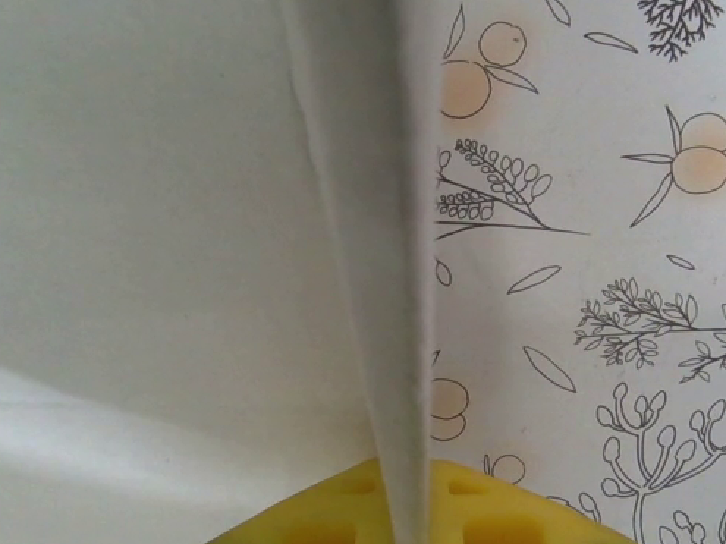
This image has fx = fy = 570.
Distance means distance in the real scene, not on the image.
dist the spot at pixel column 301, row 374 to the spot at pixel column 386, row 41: 6.4 cm
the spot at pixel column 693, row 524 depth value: 11.4 cm
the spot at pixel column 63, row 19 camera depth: 10.5 cm
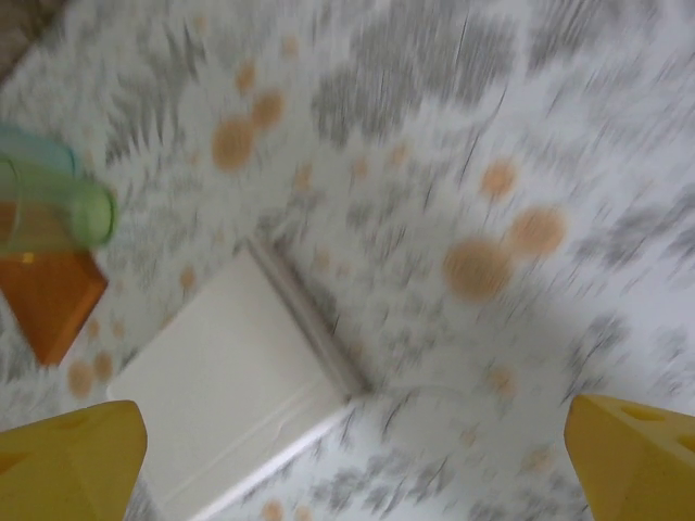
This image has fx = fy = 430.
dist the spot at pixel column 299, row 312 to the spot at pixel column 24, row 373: 39.0 cm
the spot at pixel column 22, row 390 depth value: 47.3 cm
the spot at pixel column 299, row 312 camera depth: 29.0 cm
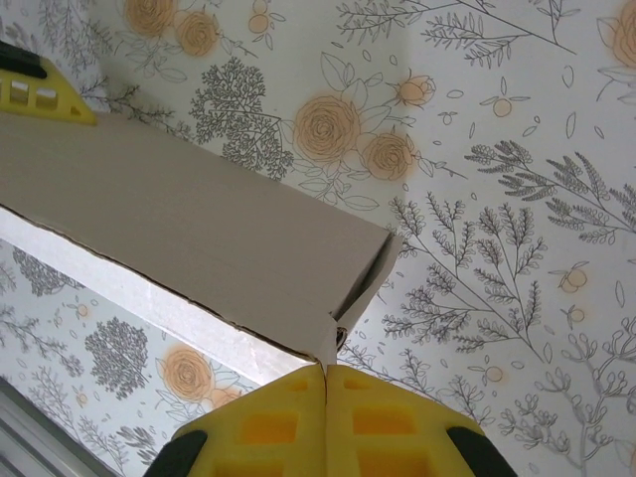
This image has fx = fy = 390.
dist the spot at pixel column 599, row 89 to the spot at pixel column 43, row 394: 43.7 cm
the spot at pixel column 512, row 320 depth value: 21.6 cm
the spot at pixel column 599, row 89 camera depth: 19.4 cm
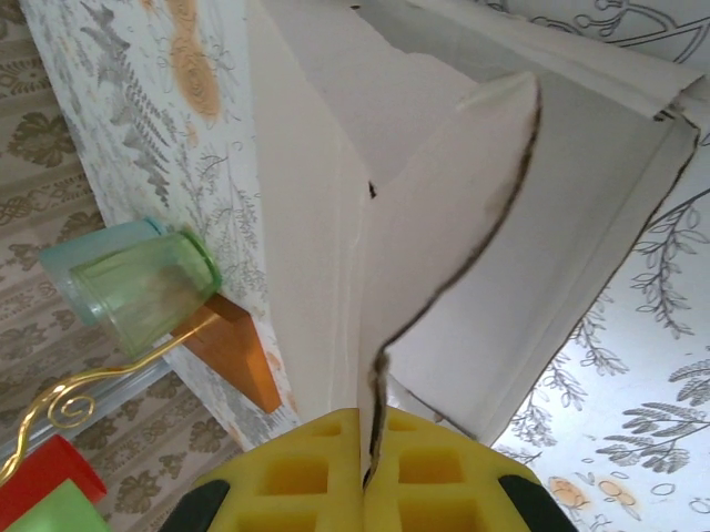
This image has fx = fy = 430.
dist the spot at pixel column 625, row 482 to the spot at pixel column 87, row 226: 64.0 cm
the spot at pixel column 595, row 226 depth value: 12.5 cm
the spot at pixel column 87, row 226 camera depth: 57.9 cm
